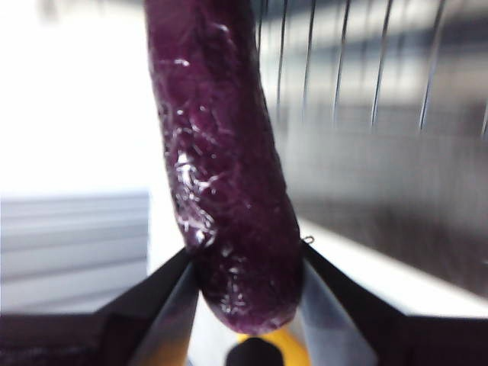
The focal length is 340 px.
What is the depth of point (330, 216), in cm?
27.6
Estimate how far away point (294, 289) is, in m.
0.108
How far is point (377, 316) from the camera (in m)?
0.079
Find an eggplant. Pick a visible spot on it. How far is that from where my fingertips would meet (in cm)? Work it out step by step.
Where the fingertips would meet: at (249, 248), depth ≈ 13.4 cm
Eggplant: at (222, 152), depth ≈ 9.8 cm
Forward = object depth − fingertip depth = 9.8 − 13.4 = -3.6 cm
Right of the fingertips ≈ -0.8 cm
Down from the fingertips ≈ -3.4 cm
Straight-line distance = √(forward² + right² + down²) = √((-3.6)² + (-0.8)² + (-3.4)²) = 5.0 cm
